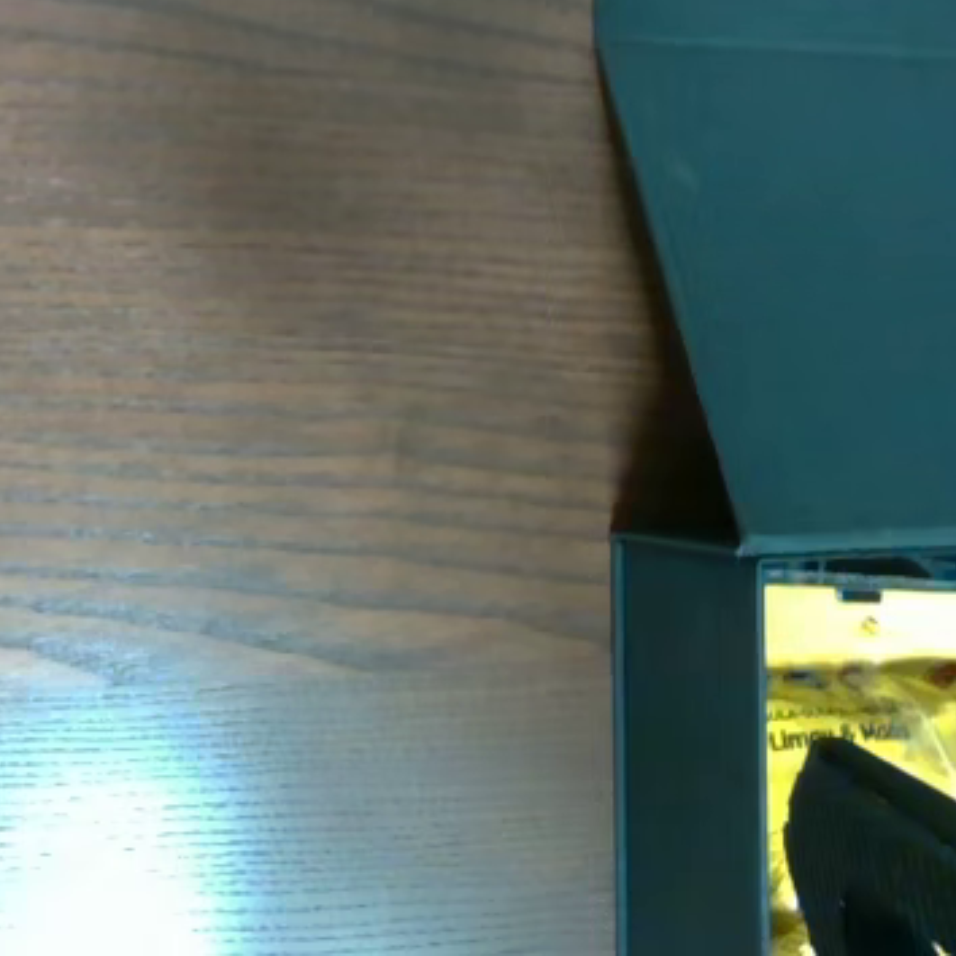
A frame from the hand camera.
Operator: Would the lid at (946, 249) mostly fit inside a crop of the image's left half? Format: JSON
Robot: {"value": "no"}
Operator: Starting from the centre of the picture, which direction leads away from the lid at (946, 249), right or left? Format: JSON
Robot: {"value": "left"}
